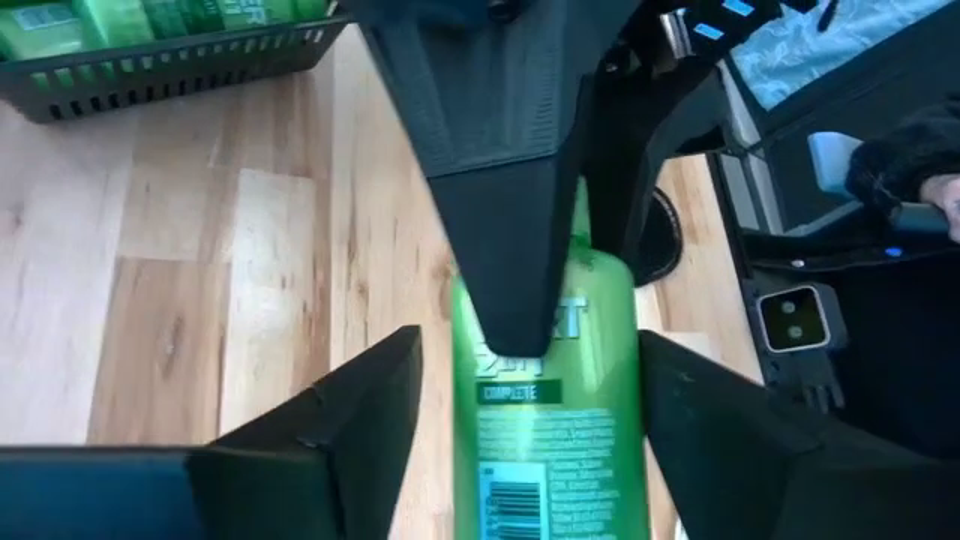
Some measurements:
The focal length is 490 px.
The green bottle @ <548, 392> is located 2.0 cm from the end effector's fingertips.
